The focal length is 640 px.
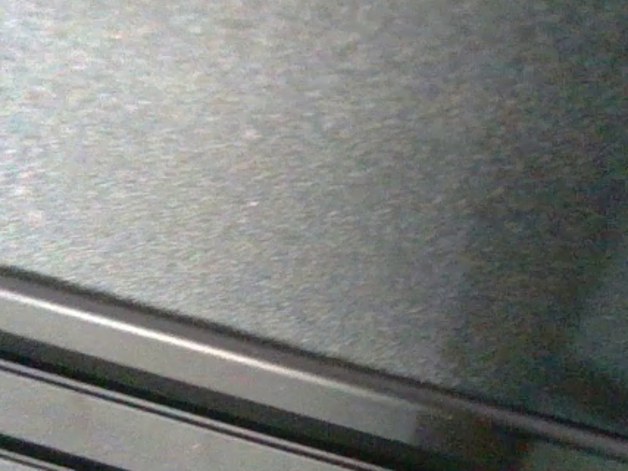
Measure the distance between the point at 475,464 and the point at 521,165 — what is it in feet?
0.144

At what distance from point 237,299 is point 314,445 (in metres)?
0.028

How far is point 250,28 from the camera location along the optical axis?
5.3 cm

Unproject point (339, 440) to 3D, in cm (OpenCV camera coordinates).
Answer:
(0.4, 2.8, 8.6)

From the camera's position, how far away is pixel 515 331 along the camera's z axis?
6.4 centimetres

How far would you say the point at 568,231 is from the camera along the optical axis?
0.054m

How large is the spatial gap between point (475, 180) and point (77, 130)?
3.8 cm

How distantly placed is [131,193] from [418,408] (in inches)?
1.56

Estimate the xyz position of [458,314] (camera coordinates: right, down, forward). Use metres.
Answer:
(0.015, 0.008, 0.065)

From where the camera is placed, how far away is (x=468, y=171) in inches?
2.12

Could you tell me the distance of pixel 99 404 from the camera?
0.312ft

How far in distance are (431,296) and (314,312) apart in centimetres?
1.4

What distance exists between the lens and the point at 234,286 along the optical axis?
0.073 metres

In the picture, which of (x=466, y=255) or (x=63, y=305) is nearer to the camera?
(x=466, y=255)

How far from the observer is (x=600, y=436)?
69mm

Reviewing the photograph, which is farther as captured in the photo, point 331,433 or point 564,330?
point 331,433

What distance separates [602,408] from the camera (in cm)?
6.7

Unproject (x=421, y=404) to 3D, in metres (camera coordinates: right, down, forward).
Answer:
(0.013, 0.020, 0.073)

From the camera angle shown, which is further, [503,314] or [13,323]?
[13,323]

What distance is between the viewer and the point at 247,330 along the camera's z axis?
77 mm

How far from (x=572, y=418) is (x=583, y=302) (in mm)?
19

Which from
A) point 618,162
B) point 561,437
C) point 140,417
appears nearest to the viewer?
point 618,162

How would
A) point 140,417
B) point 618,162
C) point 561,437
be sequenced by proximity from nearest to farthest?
point 618,162
point 561,437
point 140,417
